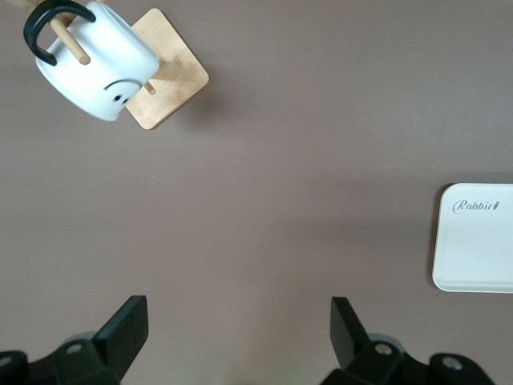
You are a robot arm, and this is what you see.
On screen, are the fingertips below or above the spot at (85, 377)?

above

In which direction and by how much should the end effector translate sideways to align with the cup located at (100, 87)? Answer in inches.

left by 5.8 in

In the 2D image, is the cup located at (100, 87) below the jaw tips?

no

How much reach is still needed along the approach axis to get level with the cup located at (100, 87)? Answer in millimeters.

156 mm

